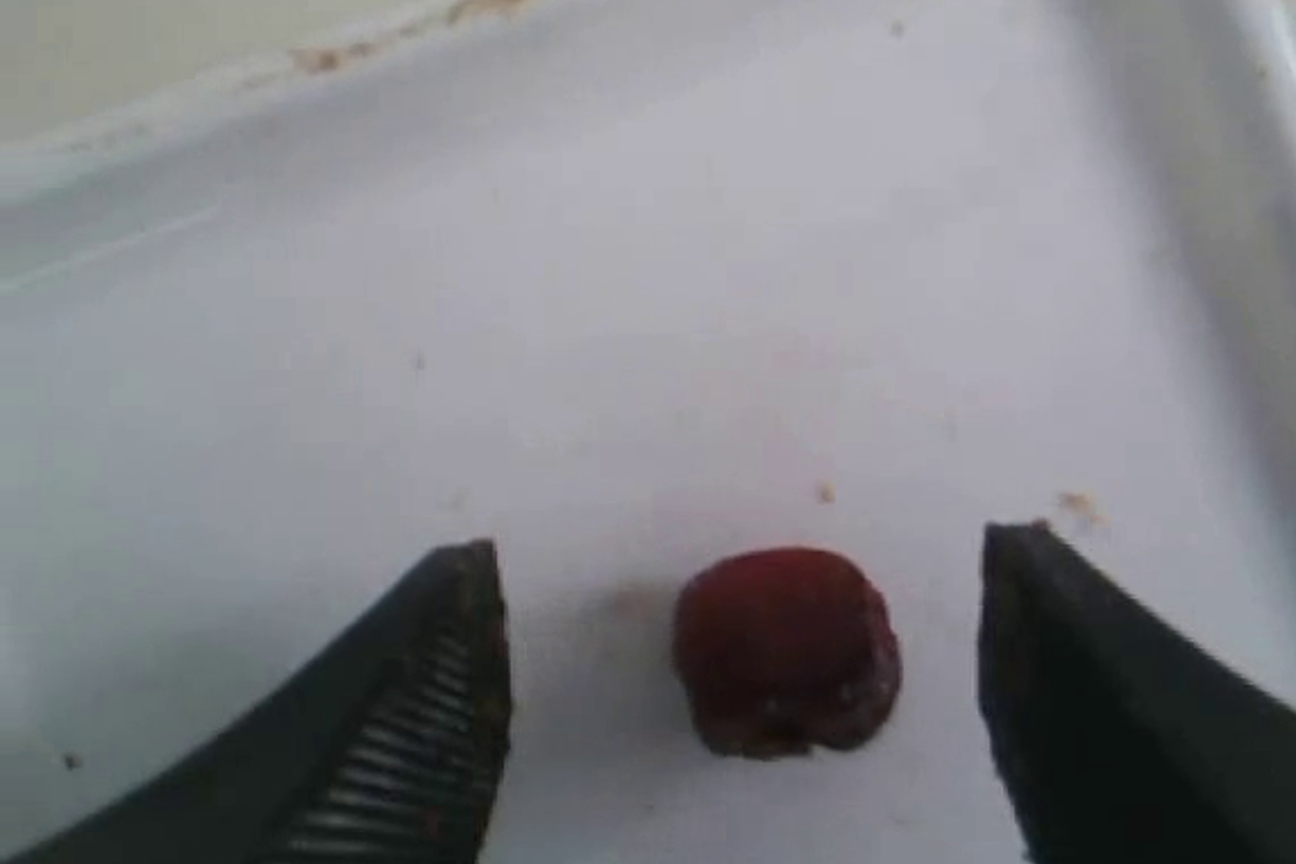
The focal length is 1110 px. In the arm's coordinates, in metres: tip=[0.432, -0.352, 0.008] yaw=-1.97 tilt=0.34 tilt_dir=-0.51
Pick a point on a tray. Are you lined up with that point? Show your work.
Tray: pixel (874, 205)
Where the gripper would land: (733, 597)
Error right in the picture: about 0.020 m
Error up in the picture: about 0.046 m
Picture right, in the arm's axes = (cos(yaw), sin(yaw)) = (cos(-1.97), sin(-1.97)) = (-0.389, -0.921)
Picture up, in the arm's axes = (-sin(yaw), cos(yaw)) = (0.921, -0.389)
Move = error right * picture right + error up * picture up = 0.020 * (-0.389, -0.921) + 0.046 * (0.921, -0.389) = (0.035, -0.036) m
Goal = tip + move = (0.432, -0.352) + (0.035, -0.036) = (0.467, -0.388) m
Distance to move = sqrt(0.035^2 + (-0.036)^2) = 0.050 m
Lined up (within 0.02 m)? 0.050 >= 0.02, so no
